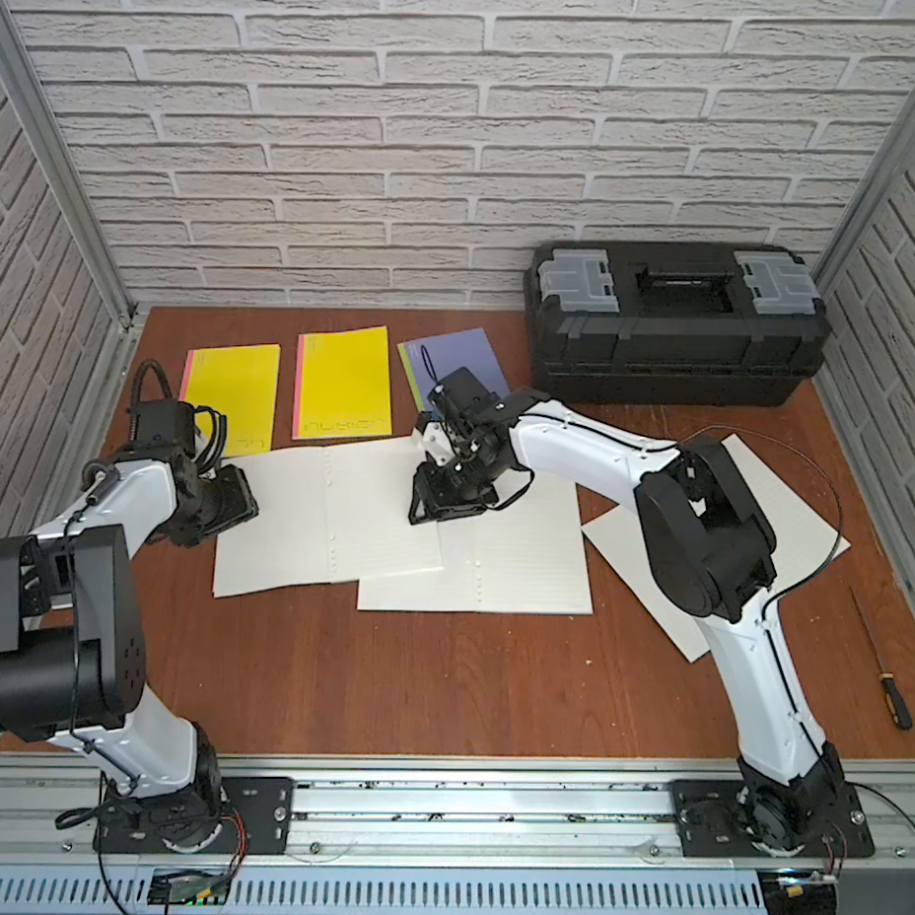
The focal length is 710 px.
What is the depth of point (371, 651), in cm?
87.5
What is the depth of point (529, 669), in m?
0.860
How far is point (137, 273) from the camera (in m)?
1.214
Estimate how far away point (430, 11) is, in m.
0.884
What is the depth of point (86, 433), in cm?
112.2
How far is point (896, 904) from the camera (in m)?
0.718
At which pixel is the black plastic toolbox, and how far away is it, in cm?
(610, 322), 98.7 cm
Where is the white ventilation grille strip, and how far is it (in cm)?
(94, 893), 71.3 cm
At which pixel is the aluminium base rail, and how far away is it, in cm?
(349, 816), 77.2 cm
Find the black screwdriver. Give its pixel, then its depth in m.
(893, 697), 0.831 m
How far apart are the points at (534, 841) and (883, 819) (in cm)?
38.2
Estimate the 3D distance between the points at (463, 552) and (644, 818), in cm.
35.5
